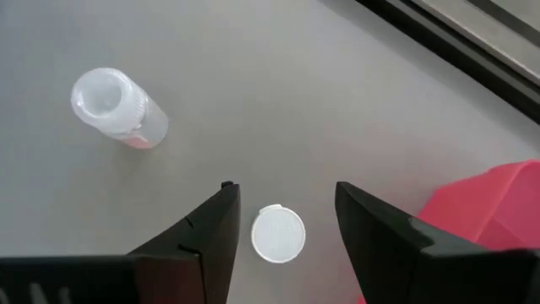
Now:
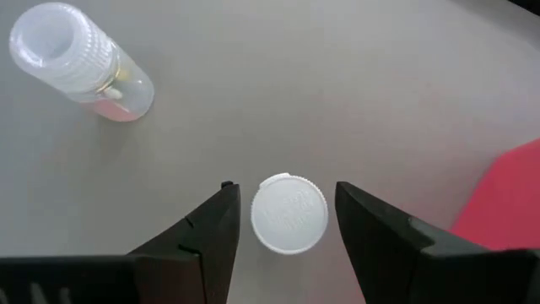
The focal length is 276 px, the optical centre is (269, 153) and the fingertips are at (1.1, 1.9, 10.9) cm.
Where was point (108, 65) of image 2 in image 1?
[141, 113]
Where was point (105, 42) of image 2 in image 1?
[141, 97]
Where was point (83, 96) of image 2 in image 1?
[119, 135]
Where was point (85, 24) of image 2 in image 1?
[129, 86]
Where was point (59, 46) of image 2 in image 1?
[108, 101]
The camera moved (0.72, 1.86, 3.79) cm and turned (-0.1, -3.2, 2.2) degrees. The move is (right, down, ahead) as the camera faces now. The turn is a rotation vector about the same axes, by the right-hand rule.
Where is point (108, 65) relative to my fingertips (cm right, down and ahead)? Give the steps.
In image 1: (141, 113)
Lens distortion: small
With the camera's turn undone = (141, 113) rotated by (0.1, 3.2, -2.2) degrees = (158, 118)
Disparity in y = 118 - 65 = 53 px
Pixels from centre = 118 - 153 = -35 px
Depth = (focal length * move down - pixels from centre * move ahead) / disparity = (276 * 1.86 - (-35) * 3.79) / 53 = (513.36 - (-132.65)) / 53 = 646.01 / 53 = 12.2 cm
Right of the camera = (x - centre x) * depth / focal length = (108 - 269) * 12.2 / 276 = -7.1 cm
Down from the camera = (y - centre y) * depth / focal length = (65 - 153) * 12.2 / 276 = -3.9 cm
From the fingertips = (right, down, depth) - fingertips = (-7.1, -3.9, 12.2) - (1.1, 1.9, 10.9) = (-8.2, -5.8, 1.3) cm
Is that point where the fingertips would close? no
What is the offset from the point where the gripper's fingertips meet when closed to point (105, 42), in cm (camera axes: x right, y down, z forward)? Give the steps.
In image 1: (141, 97)
Lens distortion: small
With the camera's turn undone = (141, 97) rotated by (0.1, 3.2, -2.2) degrees = (157, 102)
Disparity in y = 102 - 42 = 60 px
Pixels from centre = 102 - 153 = -51 px
Depth = (focal length * move down - pixels from centre * move ahead) / disparity = (276 * 1.86 - (-51) * 3.79) / 60 = (513.36 - (-193.29)) / 60 = 706.65 / 60 = 11.8 cm
Right of the camera = (x - centre x) * depth / focal length = (105 - 269) * 11.8 / 276 = -7.0 cm
Down from the camera = (y - centre y) * depth / focal length = (42 - 153) * 11.8 / 276 = -4.7 cm
From the fingertips = (right, down, depth) - fingertips = (-7.0, -4.7, 11.8) - (1.1, 1.9, 10.9) = (-8.1, -6.6, 0.9) cm
Is that point where the fingertips would close? no
